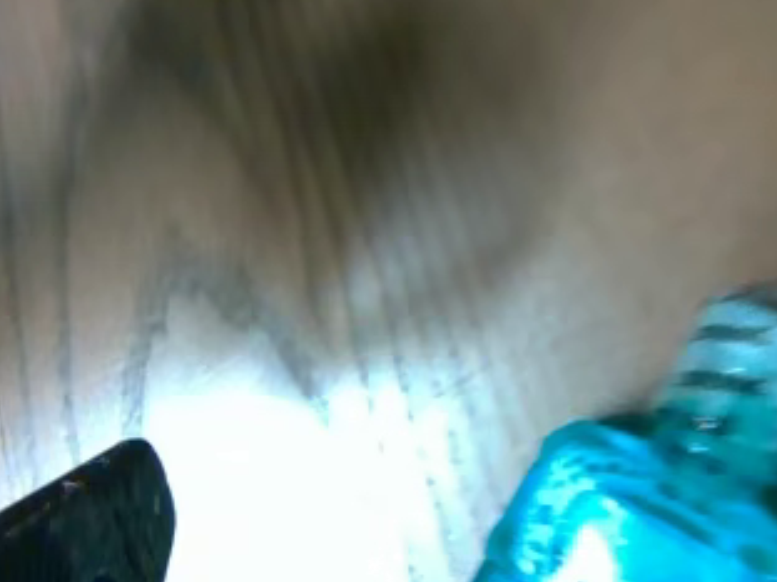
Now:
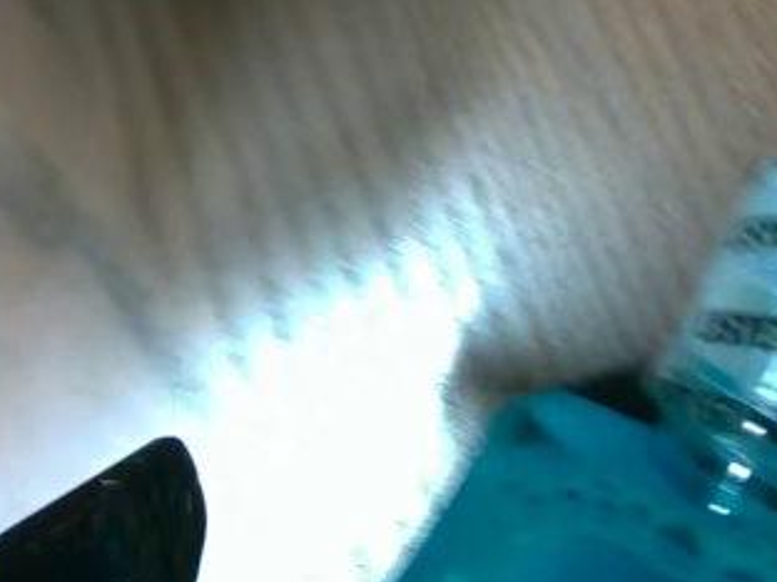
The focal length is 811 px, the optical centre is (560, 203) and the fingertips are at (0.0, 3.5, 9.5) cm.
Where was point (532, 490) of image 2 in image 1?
[590, 461]
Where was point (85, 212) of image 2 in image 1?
[270, 305]
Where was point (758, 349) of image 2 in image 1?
[707, 389]
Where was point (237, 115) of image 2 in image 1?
[384, 248]
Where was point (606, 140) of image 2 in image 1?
[619, 280]
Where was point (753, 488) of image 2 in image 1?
[701, 462]
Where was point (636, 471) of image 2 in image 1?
[643, 453]
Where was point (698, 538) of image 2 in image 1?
[675, 489]
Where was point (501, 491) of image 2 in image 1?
[571, 462]
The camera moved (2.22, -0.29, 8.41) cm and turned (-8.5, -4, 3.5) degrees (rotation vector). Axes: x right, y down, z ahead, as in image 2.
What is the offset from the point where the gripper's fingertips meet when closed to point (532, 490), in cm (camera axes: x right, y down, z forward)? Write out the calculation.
In image 1: (590, 461)
Lens distortion: small
With the camera's turn undone = (590, 461) rotated by (8.5, 4, -3.5) degrees = (657, 331)
Disparity in y = 331 - 490 = -159 px
Pixels from centre = 331 - 203 = 128 px
Depth = (focal length * move down - pixels from centre * move ahead) / disparity = (811 * (-0.29) - 128 * 8.41) / (-159) = (-235.19 - 1076.48) / (-159) = -1311.67 / (-159) = 8.2 cm
Right of the camera = (x - centre x) * depth / focal length = (532 - 560) * 8.2 / 811 = -0.3 cm
Down from the camera = (y - centre y) * depth / focal length = (490 - 203) * 8.2 / 811 = 2.9 cm
From the fingertips = (right, down, depth) - fingertips = (-0.3, 2.9, 8.2) - (0.0, 3.5, 9.5) = (-0.3, -0.6, -1.3) cm
Between the fingers? yes
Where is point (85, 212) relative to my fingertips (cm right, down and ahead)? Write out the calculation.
In image 1: (270, 305)
Lens distortion: small
With the camera's turn undone = (270, 305) rotated by (8.5, 4, -3.5) degrees = (338, 199)
Disparity in x = 338 - 85 = 253 px
Pixels from centre = 338 - 560 = -222 px
Depth = (focal length * move right - pixels from centre * move ahead) / disparity = (811 * 2.22 - (-222) * 8.41) / 253 = (1800.42 - (-1867.02)) / 253 = 3667.44 / 253 = 14.5 cm
Right of the camera = (x - centre x) * depth / focal length = (85 - 560) * 14.5 / 811 = -8.5 cm
Down from the camera = (y - centre y) * depth / focal length = (212 - 203) * 14.5 / 811 = 0.2 cm
From the fingertips = (right, down, depth) - fingertips = (-8.5, 0.2, 14.5) - (0.0, 3.5, 9.5) = (-8.5, -3.3, 5.0) cm
Between the fingers? no
